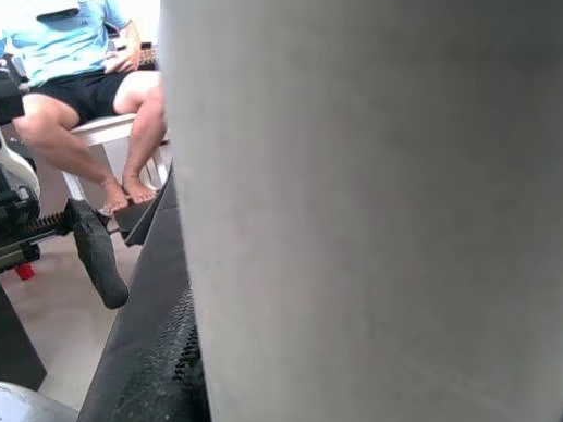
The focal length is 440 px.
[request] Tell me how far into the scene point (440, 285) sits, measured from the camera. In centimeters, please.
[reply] 4.7cm from the camera.
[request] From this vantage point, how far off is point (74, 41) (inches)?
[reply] 53.0in from the camera.
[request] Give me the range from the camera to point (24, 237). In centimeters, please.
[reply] Roughly 26.7cm.
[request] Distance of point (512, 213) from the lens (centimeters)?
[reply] Estimated at 4.4cm.
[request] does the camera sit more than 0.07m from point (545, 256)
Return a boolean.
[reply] False
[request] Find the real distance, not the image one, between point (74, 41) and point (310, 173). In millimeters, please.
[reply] Approximately 1532mm.
